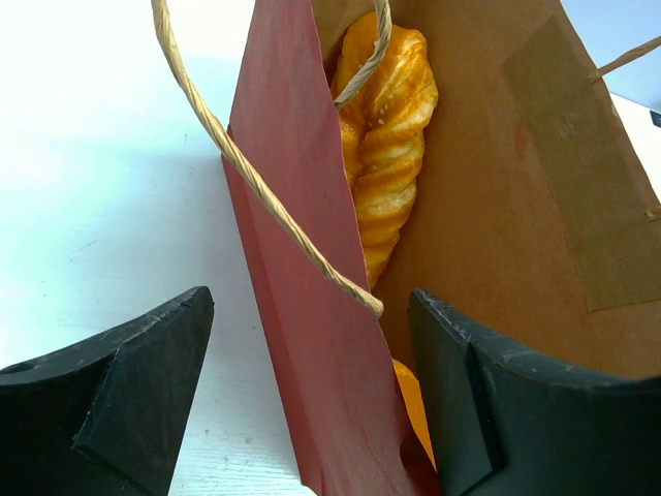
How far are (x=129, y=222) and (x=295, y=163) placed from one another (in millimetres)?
247

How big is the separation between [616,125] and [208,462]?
35.1cm

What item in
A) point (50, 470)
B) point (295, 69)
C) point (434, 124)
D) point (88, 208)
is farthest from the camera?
point (88, 208)

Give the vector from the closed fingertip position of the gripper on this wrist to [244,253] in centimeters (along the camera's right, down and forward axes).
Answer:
(-6.9, -1.5, 23.4)

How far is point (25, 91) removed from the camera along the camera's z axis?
36.0cm

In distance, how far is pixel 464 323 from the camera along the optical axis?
0.104 metres

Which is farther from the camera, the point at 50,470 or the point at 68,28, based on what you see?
the point at 68,28

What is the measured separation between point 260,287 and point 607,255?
0.250 metres

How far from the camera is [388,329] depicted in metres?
0.382

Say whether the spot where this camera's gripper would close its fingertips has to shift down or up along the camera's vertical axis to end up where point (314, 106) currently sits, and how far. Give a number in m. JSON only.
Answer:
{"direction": "up", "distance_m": 0.069}

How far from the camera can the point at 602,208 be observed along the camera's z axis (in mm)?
197

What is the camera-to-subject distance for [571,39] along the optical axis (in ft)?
0.666

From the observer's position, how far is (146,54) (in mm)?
413

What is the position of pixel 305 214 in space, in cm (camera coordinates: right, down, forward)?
(-0.7, -1.5, 16.7)

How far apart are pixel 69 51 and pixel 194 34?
127 mm

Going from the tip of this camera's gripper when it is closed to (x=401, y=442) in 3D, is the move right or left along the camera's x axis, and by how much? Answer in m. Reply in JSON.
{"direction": "right", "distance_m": 0.030}

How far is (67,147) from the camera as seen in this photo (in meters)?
0.357

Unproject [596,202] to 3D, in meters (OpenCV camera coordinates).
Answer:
(0.136, -0.025, 0.200)

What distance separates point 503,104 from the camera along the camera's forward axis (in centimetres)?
24.0

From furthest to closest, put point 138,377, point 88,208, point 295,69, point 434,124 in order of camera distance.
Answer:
point 88,208, point 434,124, point 295,69, point 138,377

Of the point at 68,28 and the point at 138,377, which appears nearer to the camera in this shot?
the point at 138,377

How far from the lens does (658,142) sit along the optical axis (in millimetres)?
700

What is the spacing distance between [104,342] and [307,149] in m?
0.098

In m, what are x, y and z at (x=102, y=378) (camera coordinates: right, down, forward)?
(-0.043, 0.025, 0.078)

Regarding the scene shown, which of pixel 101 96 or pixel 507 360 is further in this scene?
pixel 101 96

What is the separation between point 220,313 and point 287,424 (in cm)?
11.2

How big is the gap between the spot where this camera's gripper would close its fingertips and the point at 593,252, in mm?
152
